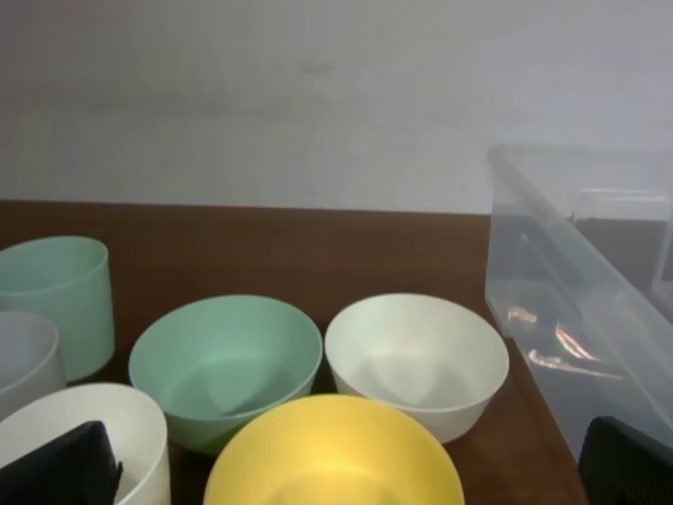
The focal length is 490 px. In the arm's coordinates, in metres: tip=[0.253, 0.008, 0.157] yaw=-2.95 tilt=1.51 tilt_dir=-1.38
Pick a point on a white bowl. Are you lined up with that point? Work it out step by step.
White bowl: pixel (417, 355)
Where the gripper would land if lowered vertically: below the image
Gap right in the image ≈ 0.057 m
Gap up in the image ≈ 0.231 m
Image right, in the arm's axes = (cos(yaw), sin(yaw)) = (cos(-2.95), sin(-2.95)) = (-0.982, -0.190)
Image up, in the arm's axes = (-sin(yaw), cos(yaw)) = (0.190, -0.982)
Move = gap right · image right + gap up · image up = 0.057 · (-0.982, -0.190) + 0.231 · (0.190, -0.982) = (-0.012, -0.238) m
Goal = tip + move = (0.253, 0.008) + (-0.012, -0.238) = (0.241, -0.230) m
Distance to move = √((-0.012)² + (-0.238)²) = 0.238 m
Lined up (within 0.02 m)? 0.238 ≥ 0.02, so no
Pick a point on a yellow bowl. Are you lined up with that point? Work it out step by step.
Yellow bowl: pixel (333, 474)
Where the gripper would land if lowered vertically: below the image
Gap right in the image ≈ -0.004 m
Gap up in the image ≈ 0.122 m
Image right, in the arm's axes = (cos(yaw), sin(yaw)) = (cos(-2.95), sin(-2.95)) = (-0.982, -0.190)
Image up, in the arm's axes = (-sin(yaw), cos(yaw)) = (0.190, -0.982)
Move = gap right · image right + gap up · image up = -0.004 · (-0.982, -0.190) + 0.122 · (0.190, -0.982) = (0.027, -0.119) m
Goal = tip + move = (0.253, 0.008) + (0.027, -0.119) = (0.280, -0.111) m
Distance to move = √(0.027² + (-0.119)²) = 0.122 m
Lined up (within 0.02 m)? 0.122 ≥ 0.02, so no
